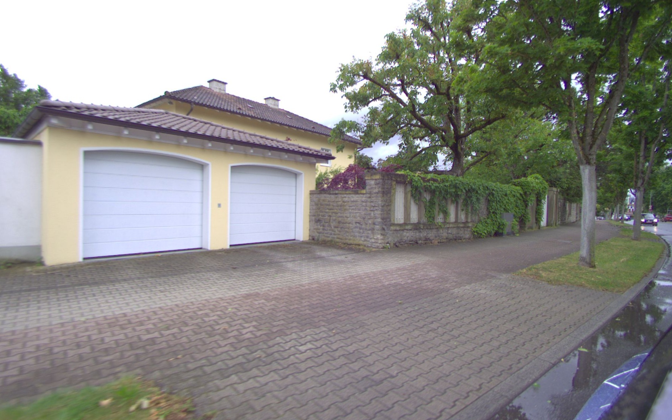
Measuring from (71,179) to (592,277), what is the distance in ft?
34.5

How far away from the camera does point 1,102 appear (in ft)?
81.5

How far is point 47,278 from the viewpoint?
222 inches

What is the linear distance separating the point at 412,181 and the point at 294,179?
3790 mm

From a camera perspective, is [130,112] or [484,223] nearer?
[130,112]

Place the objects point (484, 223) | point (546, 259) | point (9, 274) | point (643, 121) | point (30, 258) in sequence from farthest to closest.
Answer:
point (643, 121) → point (484, 223) → point (546, 259) → point (30, 258) → point (9, 274)

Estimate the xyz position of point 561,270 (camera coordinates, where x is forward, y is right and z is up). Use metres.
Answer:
(7.78, 4.92, -1.27)

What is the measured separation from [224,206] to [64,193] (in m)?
3.43

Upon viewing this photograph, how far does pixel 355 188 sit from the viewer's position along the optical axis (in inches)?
412

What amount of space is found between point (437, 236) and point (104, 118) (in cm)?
981

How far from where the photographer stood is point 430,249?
10211 mm

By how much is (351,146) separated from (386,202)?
1944 cm

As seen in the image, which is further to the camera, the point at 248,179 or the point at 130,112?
the point at 248,179

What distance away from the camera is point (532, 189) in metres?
18.0

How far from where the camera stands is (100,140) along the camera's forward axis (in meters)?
7.06

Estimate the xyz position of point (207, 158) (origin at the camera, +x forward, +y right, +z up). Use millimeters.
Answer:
(8864, -3246, 1247)

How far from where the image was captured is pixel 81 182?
22.4 ft

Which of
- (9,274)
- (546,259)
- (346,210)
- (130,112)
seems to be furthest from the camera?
(346,210)

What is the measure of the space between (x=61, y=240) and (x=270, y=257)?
4.01 m

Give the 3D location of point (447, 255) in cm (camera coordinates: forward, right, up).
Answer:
(937, 293, -115)

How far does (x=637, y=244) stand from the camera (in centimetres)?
1430

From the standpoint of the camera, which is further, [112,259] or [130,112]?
[130,112]

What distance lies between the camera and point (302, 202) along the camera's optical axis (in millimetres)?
11529
